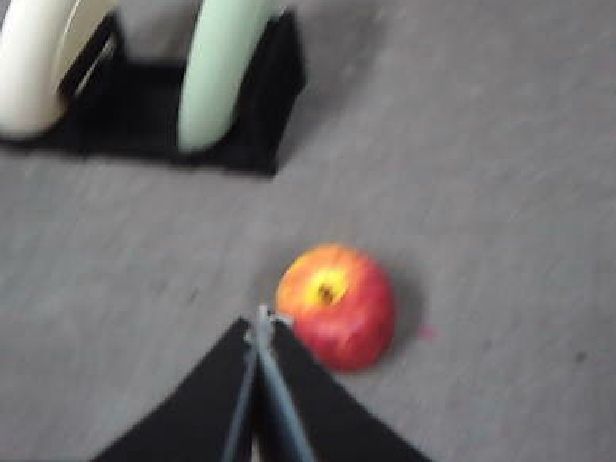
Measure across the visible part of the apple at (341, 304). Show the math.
Physical size ≈ 7.4 cm
Edge pixels: (296, 259), (387, 350)
Size in pixels = √((387 - 296)² + (350 - 259)²) = 129 px
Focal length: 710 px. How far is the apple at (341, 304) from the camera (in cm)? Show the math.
Distance from the camera = focal length × physical size / size in pixels = 710 × 7.4 / 129 = 40.7 cm
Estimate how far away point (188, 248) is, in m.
0.526
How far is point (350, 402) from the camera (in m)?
0.090
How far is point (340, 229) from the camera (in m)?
0.515
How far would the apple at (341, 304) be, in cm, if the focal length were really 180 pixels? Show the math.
Distance from the camera = focal length × physical size / size in pixels = 180 × 7.4 / 129 = 10.3 cm
